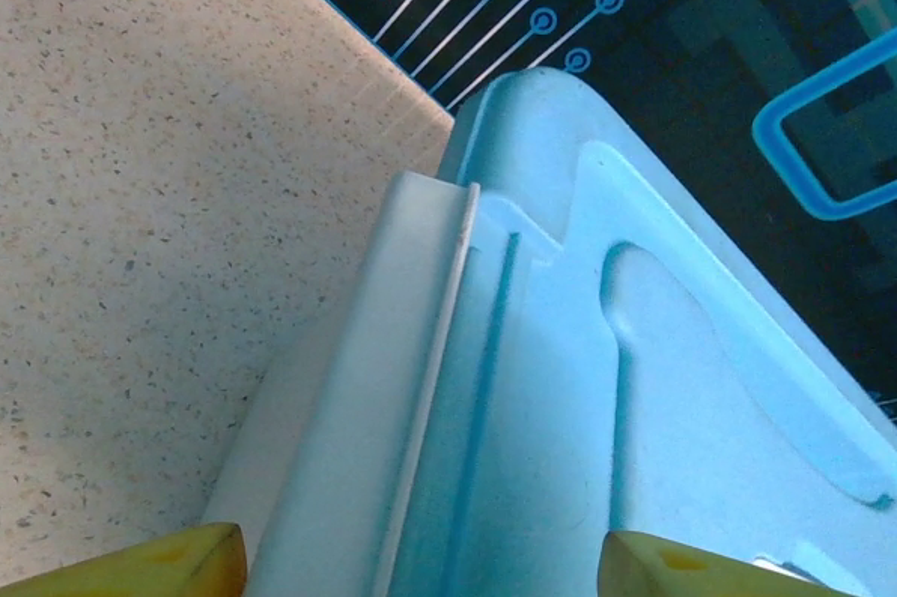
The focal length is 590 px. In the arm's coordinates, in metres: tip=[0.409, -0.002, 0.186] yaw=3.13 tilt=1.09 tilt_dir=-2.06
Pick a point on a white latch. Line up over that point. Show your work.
White latch: pixel (340, 438)
Going straight down, the gripper lands at: (423, 561)
Offset right in the picture ≈ -0.020 m
Offset up in the picture ≈ 0.015 m
Picture right, in the arm's axes = (cos(yaw), sin(yaw)) = (cos(3.13), sin(3.13)) = (-1.000, 0.012)
Picture up, in the arm's axes = (-sin(yaw), cos(yaw)) = (-0.012, -1.000)
Move = offset right × picture right + offset up × picture up = -0.020 × (-1.000, 0.012) + 0.015 × (-0.012, -1.000) = (0.020, -0.015) m
Target = tip + move = (0.409, -0.002) + (0.020, -0.015) = (0.429, -0.017) m
Distance to move = √(0.020² + (-0.015)²) = 0.025 m
Lined up before moving (within 0.02 m)? 0.025 ≥ 0.02, so no
